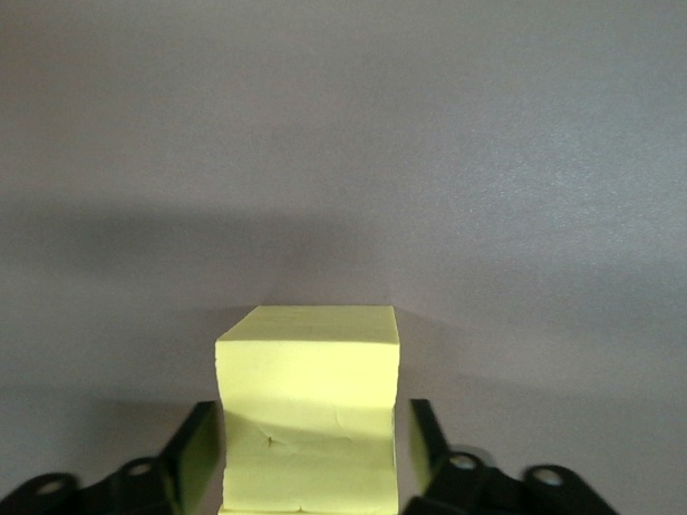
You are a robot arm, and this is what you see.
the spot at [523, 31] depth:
18 cm.
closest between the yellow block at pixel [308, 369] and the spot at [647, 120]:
The yellow block at pixel [308, 369].
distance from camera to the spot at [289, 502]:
14 cm.
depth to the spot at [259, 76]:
19 cm.
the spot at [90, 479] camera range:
22 cm.
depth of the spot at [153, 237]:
20 cm.
